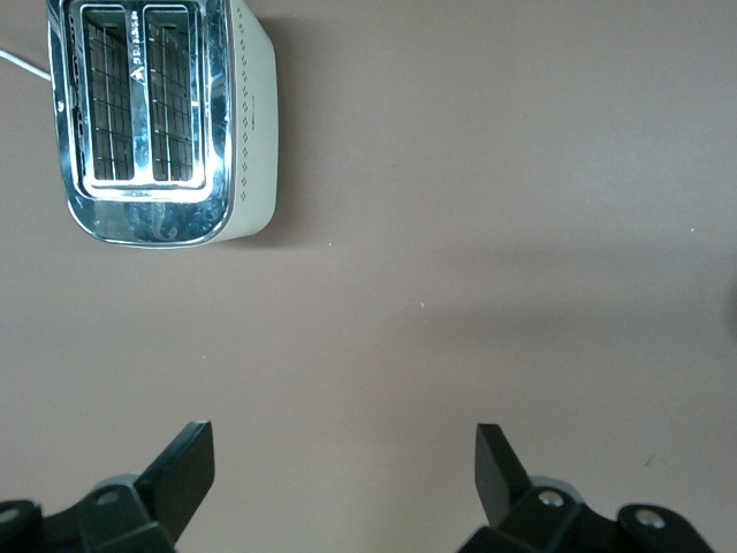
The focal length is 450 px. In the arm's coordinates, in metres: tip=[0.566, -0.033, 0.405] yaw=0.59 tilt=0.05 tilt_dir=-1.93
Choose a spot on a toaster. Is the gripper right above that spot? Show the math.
Toaster: at (165, 85)
Going straight down, the gripper lands at: (376, 293)
Gap right in the image ≈ -0.183 m
Gap up in the image ≈ 0.213 m
Image right, in the arm's axes = (cos(yaw), sin(yaw)) = (cos(0.59), sin(0.59)) = (0.831, 0.556)
Image up, in the arm's axes = (-sin(yaw), cos(yaw)) = (-0.556, 0.831)
Move = gap right * image right + gap up * image up = -0.183 * (0.831, 0.556) + 0.213 * (-0.556, 0.831) = (-0.271, 0.075) m
Target = tip + move = (0.566, -0.033) + (-0.271, 0.075) = (0.295, 0.042) m
Distance to move = sqrt((-0.271)^2 + 0.075^2) = 0.281 m
Lined up (within 0.02 m)? 0.281 >= 0.02, so no
